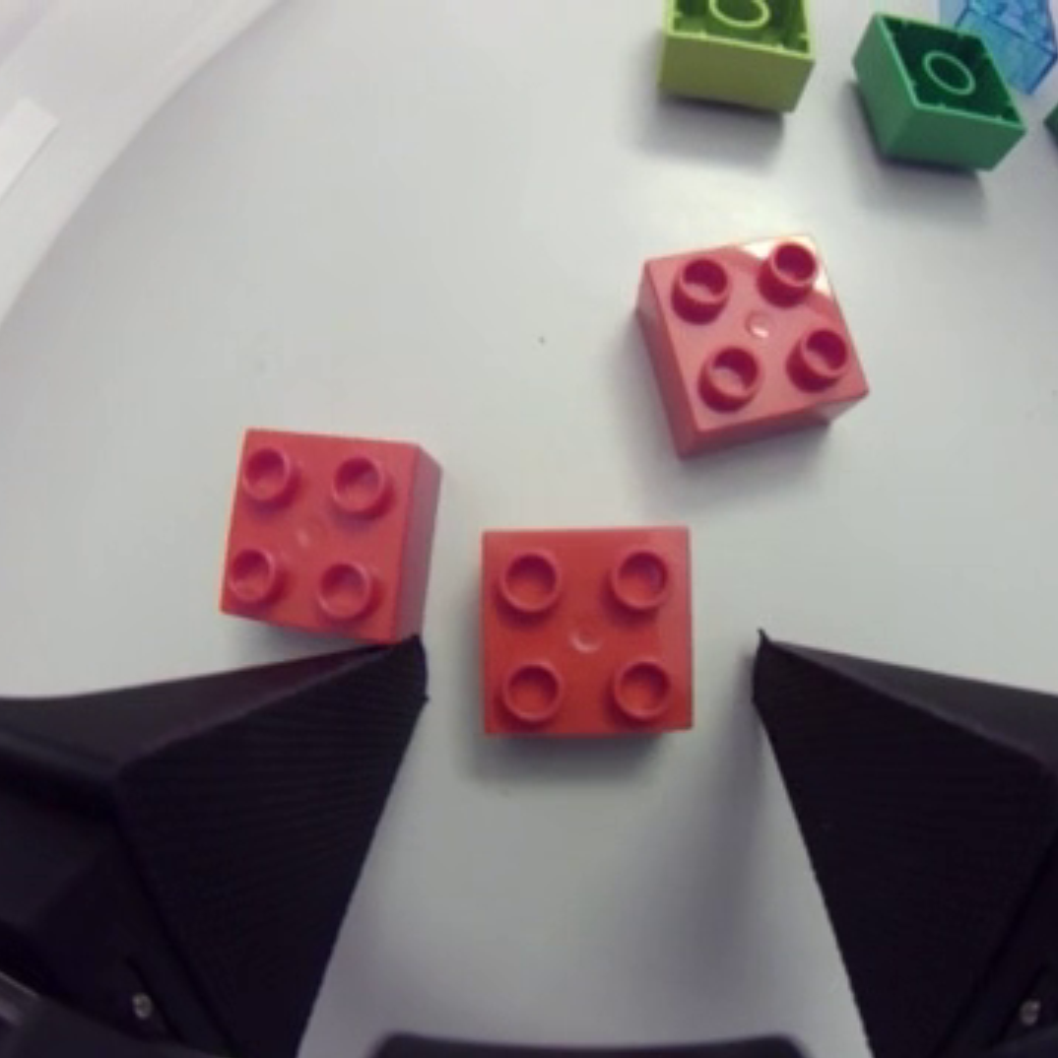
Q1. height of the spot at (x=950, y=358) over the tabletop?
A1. 0.0 cm

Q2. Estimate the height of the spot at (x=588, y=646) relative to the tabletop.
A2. 1.7 cm

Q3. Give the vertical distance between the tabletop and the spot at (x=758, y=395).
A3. 1.9 cm

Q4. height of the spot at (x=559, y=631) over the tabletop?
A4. 1.7 cm

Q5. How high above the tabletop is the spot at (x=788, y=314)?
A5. 1.8 cm

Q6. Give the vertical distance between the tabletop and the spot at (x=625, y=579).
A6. 1.7 cm

